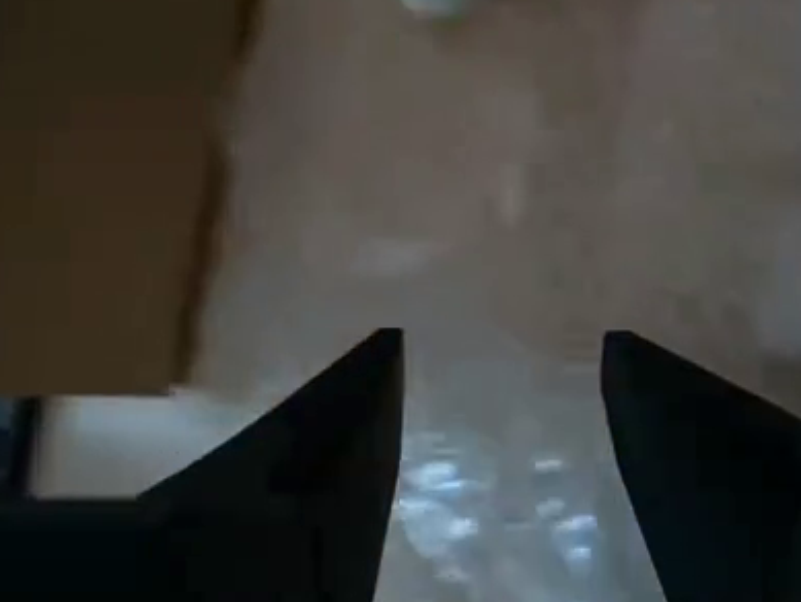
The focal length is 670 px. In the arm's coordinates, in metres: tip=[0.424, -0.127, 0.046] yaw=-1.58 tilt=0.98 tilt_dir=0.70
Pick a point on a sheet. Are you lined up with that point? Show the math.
Sheet: pixel (499, 345)
Where the gripper would land if lowered vertically: (596, 378)
Gap right in the picture ≈ -0.024 m
Gap up in the picture ≈ 0.010 m
Picture right, in the arm's axes = (cos(yaw), sin(yaw)) = (cos(-1.58), sin(-1.58)) = (-0.009, -1.000)
Picture up, in the arm's axes = (-sin(yaw), cos(yaw)) = (1.000, -0.009)
Move = gap right * picture right + gap up * picture up = -0.024 * (-0.009, -1.000) + 0.010 * (1.000, -0.009) = (0.010, 0.024) m
Target = tip + move = (0.424, -0.127) + (0.010, 0.024) = (0.434, -0.103) m
Distance to move = sqrt(0.010^2 + 0.024^2) = 0.026 m
Lined up (within 0.02 m)? 0.026 >= 0.02, so no
